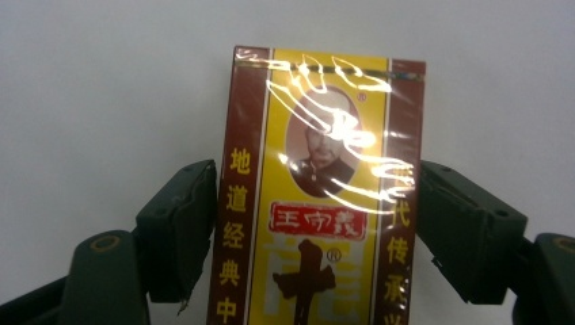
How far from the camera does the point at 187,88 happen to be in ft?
0.382

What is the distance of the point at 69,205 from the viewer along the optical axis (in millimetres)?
116

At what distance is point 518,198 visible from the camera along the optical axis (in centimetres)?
11.2

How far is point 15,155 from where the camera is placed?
117 millimetres

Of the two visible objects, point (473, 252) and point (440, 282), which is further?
point (440, 282)

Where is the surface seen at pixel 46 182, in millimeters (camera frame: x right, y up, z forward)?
(-96, -8, 117)

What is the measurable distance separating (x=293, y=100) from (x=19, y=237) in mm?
123

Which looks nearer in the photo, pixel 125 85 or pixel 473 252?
pixel 473 252

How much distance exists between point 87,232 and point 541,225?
0.581 ft

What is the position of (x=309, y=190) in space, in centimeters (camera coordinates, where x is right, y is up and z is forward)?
(0.6, -0.8, 7.9)

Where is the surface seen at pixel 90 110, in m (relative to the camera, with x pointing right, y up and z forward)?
(-0.079, 0.021, 0.117)

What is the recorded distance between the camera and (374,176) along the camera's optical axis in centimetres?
7.9

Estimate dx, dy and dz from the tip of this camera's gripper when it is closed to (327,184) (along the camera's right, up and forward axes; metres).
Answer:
(0.002, 0.000, -0.033)

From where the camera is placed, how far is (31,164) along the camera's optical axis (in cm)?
11.7

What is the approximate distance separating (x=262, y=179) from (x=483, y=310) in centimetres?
8.7

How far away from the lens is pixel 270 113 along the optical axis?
0.263ft

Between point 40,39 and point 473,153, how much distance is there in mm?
177

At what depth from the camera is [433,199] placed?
7.8 centimetres

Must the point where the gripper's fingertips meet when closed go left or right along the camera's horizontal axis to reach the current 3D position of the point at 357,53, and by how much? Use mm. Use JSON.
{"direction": "right", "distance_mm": 19}

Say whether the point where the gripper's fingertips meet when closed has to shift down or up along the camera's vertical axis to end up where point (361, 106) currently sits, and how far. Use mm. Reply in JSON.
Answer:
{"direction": "up", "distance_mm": 22}

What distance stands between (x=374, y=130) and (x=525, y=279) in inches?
1.81

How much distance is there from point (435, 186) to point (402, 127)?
1.8 cm

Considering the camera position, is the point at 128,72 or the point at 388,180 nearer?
the point at 388,180

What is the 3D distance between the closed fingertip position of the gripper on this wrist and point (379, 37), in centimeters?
6.2

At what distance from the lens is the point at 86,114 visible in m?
0.117
